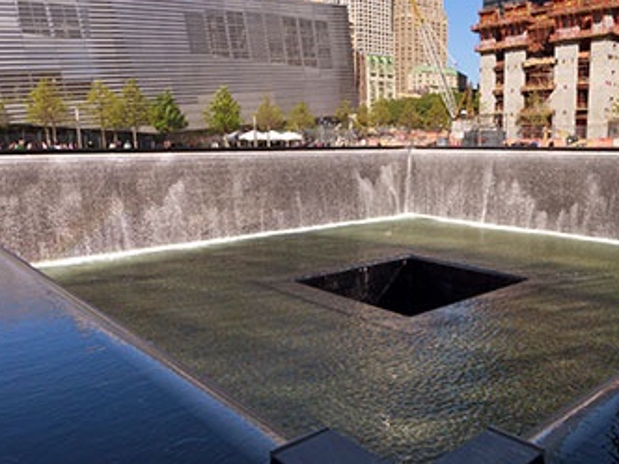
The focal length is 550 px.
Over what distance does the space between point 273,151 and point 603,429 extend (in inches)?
777

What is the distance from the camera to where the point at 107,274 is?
594 inches

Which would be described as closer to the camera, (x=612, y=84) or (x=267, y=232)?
(x=267, y=232)

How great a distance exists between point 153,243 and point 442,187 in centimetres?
1120

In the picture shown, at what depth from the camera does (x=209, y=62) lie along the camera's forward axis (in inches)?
3001

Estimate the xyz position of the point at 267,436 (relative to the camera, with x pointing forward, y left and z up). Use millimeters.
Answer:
(2298, 129, -781)

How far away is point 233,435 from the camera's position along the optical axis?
2.26 meters

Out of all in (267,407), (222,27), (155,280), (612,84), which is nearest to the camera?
(267,407)

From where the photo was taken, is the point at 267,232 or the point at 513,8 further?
the point at 513,8

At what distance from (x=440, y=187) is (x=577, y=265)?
940cm

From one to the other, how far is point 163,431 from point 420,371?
5.91 m

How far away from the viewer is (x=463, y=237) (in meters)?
18.2

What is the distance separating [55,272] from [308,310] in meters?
7.89

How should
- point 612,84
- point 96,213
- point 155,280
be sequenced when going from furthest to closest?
point 612,84
point 96,213
point 155,280

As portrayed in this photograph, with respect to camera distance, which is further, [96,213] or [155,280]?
[96,213]

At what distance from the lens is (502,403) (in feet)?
21.9

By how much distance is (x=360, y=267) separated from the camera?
46.6ft

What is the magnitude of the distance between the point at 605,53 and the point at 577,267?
49.2 metres

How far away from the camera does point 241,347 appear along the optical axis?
9243mm

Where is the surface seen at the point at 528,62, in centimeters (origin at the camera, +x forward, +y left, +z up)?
(5979, -2620, 2027)

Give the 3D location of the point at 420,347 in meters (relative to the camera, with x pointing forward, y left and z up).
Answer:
(8.64, -1.81, -1.78)

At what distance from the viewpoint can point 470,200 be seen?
21.2 m

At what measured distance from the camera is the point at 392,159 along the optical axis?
75.9 feet
